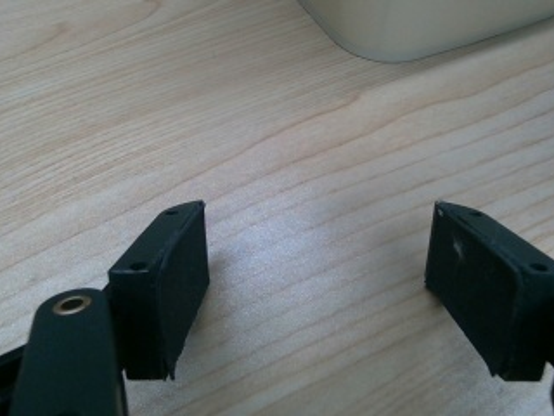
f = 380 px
1. Depth of the spot at pixel (x=154, y=229) from the viewer? [cm] Digits only.
7.7
2. What's the depth to the spot at pixel (x=167, y=37)? [cm] Digits only.
16.1
3. please estimate depth for the spot at pixel (x=236, y=59)
[cm] Digits only.
15.3
4. I'm wondering how far the spot at pixel (x=236, y=59) is from the spot at pixel (x=497, y=120). [cm] Digits only.
10.3
5. Is the camera closer to the spot at pixel (x=497, y=120) than to the spot at pixel (x=272, y=307)?
no
6. Tell me how far it is between the spot at pixel (x=154, y=229) and the spot at pixel (x=167, y=37). [cm] Digits only.
11.6
7. distance from camera to the spot at pixel (x=0, y=201)? [cm] Digits only.
12.0
